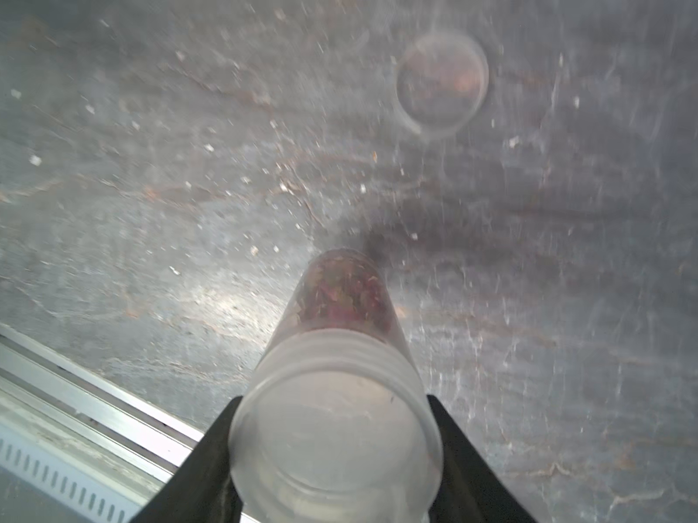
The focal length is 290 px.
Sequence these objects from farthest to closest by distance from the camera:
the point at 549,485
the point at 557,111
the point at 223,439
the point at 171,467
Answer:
the point at 171,467, the point at 549,485, the point at 557,111, the point at 223,439

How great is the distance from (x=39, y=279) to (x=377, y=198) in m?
0.321

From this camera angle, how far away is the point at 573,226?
22.0 cm

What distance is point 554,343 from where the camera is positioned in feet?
0.749

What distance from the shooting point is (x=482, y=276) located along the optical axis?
9.00 inches

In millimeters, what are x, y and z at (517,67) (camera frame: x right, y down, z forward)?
(121, -131, 214)

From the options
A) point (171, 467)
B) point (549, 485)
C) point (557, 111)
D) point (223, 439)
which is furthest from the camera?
point (171, 467)

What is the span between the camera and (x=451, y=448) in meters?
0.075

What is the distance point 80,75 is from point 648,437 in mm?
534

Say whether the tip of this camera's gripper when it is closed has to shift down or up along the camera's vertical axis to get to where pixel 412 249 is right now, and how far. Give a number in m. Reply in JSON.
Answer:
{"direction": "up", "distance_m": 0.057}

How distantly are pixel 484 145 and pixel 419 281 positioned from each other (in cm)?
10.5

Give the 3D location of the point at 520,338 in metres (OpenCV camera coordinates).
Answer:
(0.130, 0.054, 0.230)

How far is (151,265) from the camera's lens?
251 millimetres

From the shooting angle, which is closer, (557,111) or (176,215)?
(557,111)

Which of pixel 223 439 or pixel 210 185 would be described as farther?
pixel 210 185

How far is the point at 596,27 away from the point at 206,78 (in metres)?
0.292

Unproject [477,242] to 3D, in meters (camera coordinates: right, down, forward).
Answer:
(0.097, -0.014, 0.227)

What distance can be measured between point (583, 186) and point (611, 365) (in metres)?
0.124

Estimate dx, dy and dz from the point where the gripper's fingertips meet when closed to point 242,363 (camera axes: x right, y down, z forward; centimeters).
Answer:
(-8.8, 3.3, 15.4)

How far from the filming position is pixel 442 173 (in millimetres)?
224

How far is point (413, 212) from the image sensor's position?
22.9cm

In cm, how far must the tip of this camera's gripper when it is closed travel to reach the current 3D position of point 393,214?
16.2

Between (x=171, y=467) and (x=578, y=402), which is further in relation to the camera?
(x=171, y=467)

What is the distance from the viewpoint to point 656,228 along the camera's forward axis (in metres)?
0.216

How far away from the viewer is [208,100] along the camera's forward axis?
0.773ft

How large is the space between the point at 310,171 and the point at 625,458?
1.021 ft

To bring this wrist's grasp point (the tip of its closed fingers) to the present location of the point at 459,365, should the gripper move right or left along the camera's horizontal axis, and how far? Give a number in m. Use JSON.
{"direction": "right", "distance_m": 0.089}
